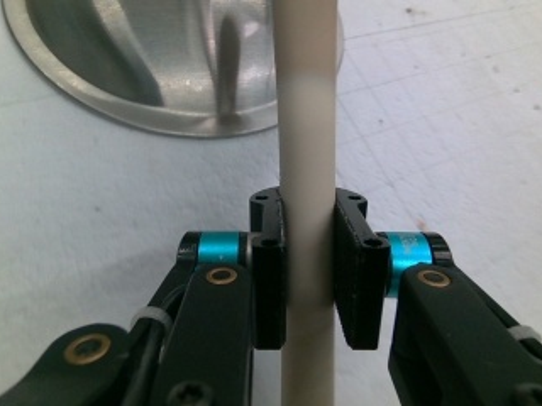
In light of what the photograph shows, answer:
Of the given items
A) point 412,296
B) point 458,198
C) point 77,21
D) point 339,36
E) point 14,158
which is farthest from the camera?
point 339,36

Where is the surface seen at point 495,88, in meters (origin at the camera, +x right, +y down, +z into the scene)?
(0.124, -0.063, 0.202)

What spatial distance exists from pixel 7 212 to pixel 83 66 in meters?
0.060

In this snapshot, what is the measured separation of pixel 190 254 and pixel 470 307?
0.055m

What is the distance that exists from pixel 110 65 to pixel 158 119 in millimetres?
28

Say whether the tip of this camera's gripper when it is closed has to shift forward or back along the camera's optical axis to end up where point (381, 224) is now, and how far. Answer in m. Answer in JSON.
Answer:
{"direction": "forward", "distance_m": 0.033}

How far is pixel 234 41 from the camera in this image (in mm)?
160

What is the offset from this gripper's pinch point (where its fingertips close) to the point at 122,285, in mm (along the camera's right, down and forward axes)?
(-55, 18, 1)

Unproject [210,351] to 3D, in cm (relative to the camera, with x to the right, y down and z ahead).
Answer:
(-0.8, 2.1, 5.2)

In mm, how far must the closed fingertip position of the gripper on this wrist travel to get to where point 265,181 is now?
34

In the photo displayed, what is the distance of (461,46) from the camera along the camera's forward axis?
0.691 ft

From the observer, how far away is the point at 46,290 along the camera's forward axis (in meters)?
0.108

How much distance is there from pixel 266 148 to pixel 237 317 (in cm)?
9.8

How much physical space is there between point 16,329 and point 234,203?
0.076 m

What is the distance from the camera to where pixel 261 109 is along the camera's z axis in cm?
15.2

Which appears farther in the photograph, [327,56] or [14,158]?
[14,158]

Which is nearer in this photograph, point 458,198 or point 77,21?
point 77,21

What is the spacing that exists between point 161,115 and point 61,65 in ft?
0.136

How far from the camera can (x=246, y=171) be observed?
0.142m

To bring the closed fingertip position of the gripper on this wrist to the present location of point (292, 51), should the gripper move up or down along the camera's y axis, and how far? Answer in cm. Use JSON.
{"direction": "up", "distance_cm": 4.2}

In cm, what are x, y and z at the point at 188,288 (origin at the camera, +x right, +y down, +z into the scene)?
(-1.5, 1.5, 6.6)

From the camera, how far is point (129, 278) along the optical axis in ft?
0.380

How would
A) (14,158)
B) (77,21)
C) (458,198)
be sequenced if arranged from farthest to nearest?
(458,198) → (77,21) → (14,158)

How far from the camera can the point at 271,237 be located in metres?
0.078

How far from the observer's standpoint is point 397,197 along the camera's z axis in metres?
0.155

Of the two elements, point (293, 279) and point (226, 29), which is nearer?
point (293, 279)

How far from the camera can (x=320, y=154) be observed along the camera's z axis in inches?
3.40
